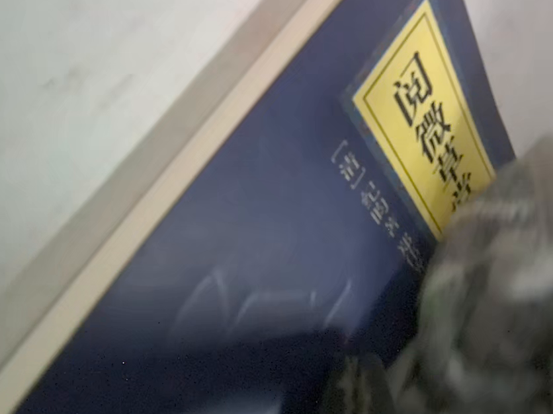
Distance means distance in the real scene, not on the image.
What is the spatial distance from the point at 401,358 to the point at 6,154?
0.317 ft

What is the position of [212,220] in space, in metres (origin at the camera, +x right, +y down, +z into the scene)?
(-0.010, 0.001, 0.075)

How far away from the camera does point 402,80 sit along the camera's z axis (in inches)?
3.65

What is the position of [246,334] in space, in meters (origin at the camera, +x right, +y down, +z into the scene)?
(-0.004, 0.020, 0.086)

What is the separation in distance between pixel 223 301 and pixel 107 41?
42mm

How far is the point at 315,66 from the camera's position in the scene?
0.08 m

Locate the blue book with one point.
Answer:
(210, 249)

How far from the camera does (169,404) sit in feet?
0.26

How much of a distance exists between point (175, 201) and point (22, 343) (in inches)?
1.02

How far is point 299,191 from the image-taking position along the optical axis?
8.5 centimetres

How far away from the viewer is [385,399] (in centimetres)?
8.4

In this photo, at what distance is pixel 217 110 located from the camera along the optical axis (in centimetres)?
7.8

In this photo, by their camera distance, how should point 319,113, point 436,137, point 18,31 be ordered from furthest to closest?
point 436,137 > point 319,113 > point 18,31

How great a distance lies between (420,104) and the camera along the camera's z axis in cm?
9.9

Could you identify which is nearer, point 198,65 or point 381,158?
point 198,65

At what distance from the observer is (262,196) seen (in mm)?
80

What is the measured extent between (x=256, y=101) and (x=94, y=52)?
0.02 metres

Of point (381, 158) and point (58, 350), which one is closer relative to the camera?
point (58, 350)
